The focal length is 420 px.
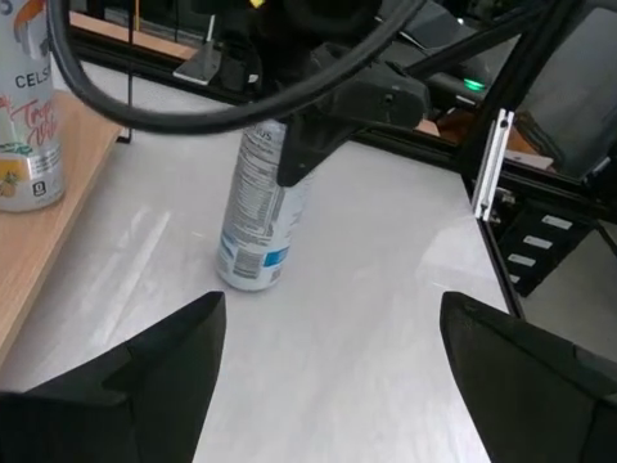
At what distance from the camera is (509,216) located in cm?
65.8

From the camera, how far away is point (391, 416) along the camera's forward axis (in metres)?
0.30

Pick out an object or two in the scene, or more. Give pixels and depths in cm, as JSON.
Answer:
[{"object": "can", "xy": [253, 220], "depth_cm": 28.1}]

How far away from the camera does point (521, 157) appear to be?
99.1cm

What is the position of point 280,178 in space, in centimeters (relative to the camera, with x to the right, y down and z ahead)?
(-1.8, -3.3, 26.1)

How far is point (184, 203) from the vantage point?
0.41 metres

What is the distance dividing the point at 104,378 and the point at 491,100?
0.61m

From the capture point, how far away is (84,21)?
2.085 ft

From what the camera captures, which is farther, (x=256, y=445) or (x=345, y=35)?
(x=256, y=445)

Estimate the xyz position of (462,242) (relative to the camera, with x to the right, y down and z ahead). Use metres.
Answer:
(0.178, 0.013, 0.489)

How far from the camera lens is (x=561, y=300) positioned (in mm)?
1790

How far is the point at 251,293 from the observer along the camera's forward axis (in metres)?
0.34

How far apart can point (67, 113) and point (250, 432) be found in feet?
1.08

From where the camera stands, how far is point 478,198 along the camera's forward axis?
0.55 metres

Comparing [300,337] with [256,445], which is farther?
[300,337]

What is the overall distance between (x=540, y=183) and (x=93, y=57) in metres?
0.68

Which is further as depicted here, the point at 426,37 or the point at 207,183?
the point at 426,37

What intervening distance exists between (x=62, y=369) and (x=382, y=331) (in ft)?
0.79
